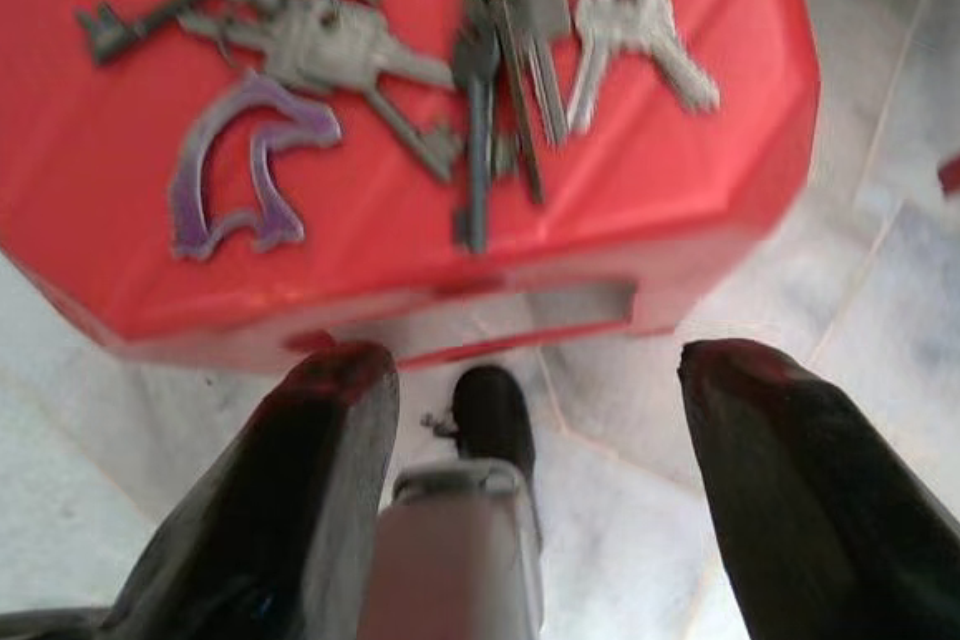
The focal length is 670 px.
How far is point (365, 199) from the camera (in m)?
0.20
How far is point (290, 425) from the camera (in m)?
0.07
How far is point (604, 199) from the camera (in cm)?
19.8
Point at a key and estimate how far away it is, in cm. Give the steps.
Position in the image: (476, 50)
Endpoints: (476, 9), (476, 252)
Size in pixels = 252 − 9 = 243 px
Actual size ≈ 7.0 cm
Depth = focal length × actual size / size in pixels = 670 × 7.0 / 243 = 19.3 cm
